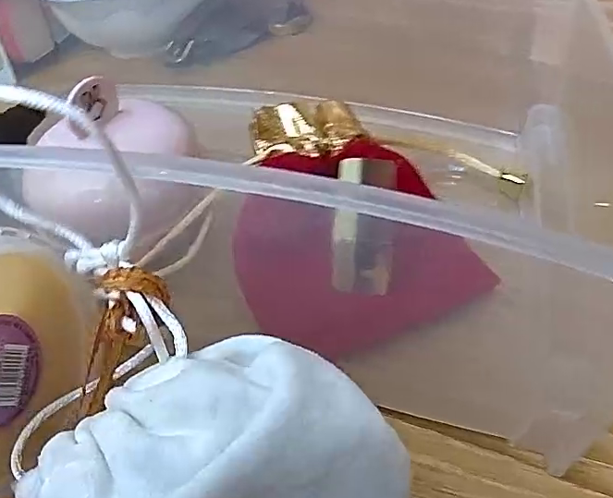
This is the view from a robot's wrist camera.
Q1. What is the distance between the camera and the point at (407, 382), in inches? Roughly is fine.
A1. 6 inches

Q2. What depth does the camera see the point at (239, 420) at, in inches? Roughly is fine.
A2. 3 inches

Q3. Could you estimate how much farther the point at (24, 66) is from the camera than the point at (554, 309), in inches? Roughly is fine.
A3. 6 inches

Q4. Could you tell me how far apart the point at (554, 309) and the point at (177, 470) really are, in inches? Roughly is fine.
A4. 3 inches

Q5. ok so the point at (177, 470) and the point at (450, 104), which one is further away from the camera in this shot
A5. the point at (450, 104)

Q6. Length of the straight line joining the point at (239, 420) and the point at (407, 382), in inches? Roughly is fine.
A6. 3 inches

